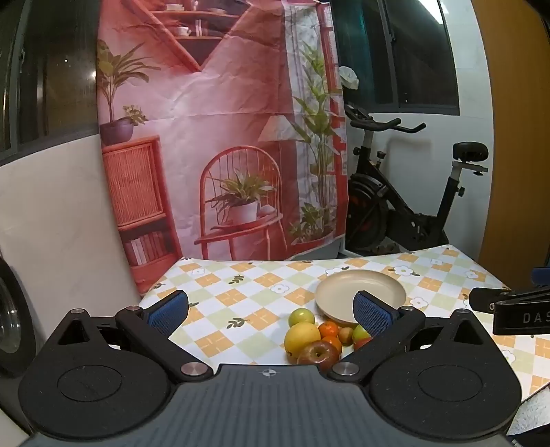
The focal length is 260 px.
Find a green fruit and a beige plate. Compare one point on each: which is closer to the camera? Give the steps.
Green fruit: at (300, 315), depth ≈ 43.1 cm
Beige plate: at (335, 292), depth ≈ 53.9 cm
Comparison: 43.1 < 53.9
Closer: green fruit
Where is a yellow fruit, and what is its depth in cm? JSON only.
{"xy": [302, 334], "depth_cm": 37.3}
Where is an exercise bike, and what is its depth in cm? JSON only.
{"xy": [378, 213], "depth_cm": 144.5}
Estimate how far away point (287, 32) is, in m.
0.979
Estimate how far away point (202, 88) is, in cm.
84.7
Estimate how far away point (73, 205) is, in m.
0.890
